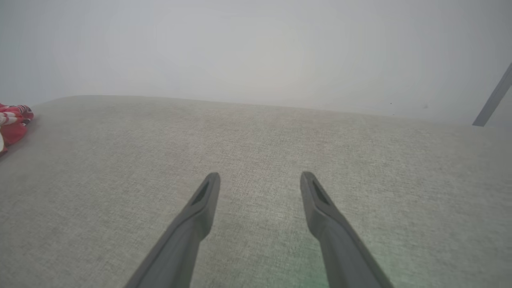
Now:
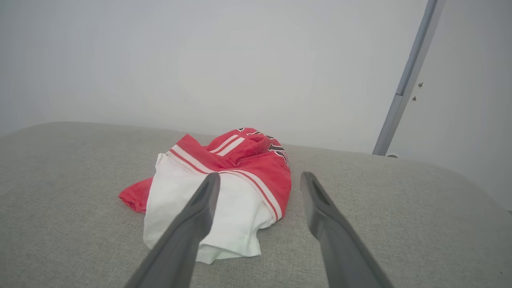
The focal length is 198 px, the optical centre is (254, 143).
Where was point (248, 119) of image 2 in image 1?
[291, 80]
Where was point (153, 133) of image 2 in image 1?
[167, 103]
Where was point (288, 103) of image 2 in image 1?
[350, 53]
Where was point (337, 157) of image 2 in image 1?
[459, 132]
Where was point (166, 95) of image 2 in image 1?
[185, 55]
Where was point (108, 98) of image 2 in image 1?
[122, 65]
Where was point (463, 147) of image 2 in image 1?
out of view
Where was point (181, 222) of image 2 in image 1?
on the gripper
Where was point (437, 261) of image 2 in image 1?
out of view
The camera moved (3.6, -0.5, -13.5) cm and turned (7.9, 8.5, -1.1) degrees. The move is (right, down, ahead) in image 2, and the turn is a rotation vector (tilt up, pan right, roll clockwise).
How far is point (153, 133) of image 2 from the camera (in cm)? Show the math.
Match in image 1: (167, 103)
Lens distortion: small
With the camera's turn undone = (167, 103) rotated by (-7.9, -8.5, 1.1) degrees = (132, 127)
Shift in x = 132 − 153 = -21 px
Pixels from centre = 132 − 254 = -122 px
Depth = (focal length × move right − pixels from centre × move ahead) / shift = (198 × 3.6 − (-122) × (-13.5)) / (-21) = (712.8 − 1647) / (-21) = -934.2 / (-21) = 44.5 cm
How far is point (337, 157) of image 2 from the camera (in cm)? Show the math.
Match in image 1: (459, 132)
Lens distortion: too large to triangulate
Depth by eye ≈ 37.3 cm
